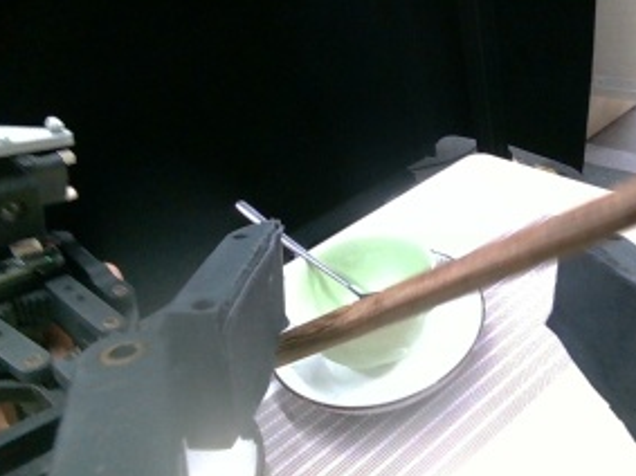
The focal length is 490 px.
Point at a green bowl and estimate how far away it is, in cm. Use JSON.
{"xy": [376, 259], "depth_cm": 42.9}
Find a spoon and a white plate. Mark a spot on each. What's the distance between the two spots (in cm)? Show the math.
Spoon: at (295, 248), depth: about 42.6 cm
White plate: at (351, 391), depth: about 37.4 cm
Offset in the image plane: about 12.0 cm
Depth offset = 42.6 - 37.4 = 5.2 cm
Straight-line distance = sqrt(offset in the image plane^2 + depth offset^2) = sqrt(12.0^2 + 5.2^2) = 13.1 cm
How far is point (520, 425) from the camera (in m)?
0.325
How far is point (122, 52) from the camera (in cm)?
109.0
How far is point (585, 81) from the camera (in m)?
1.343
